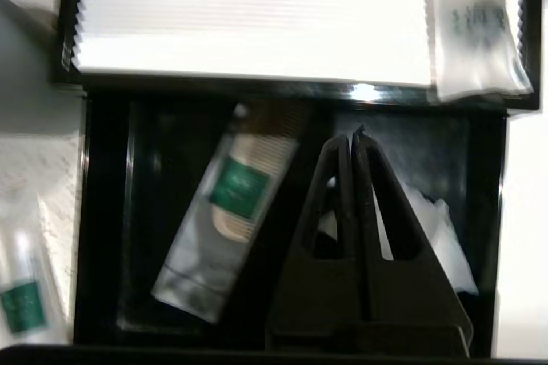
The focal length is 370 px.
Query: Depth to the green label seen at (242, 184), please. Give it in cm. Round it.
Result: 21 cm.
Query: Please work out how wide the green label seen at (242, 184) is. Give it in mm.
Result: 26 mm.
